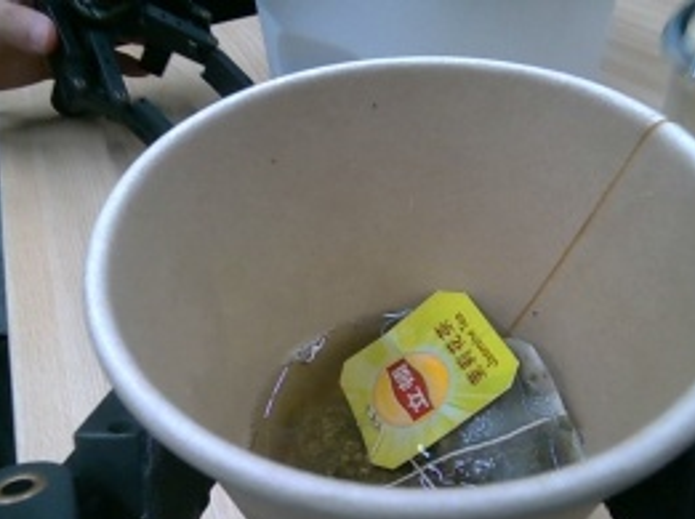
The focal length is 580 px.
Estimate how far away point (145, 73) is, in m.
0.40
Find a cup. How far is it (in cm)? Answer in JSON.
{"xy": [320, 33], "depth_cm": 27.6}
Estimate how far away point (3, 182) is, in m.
0.36
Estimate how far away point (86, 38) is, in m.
0.33
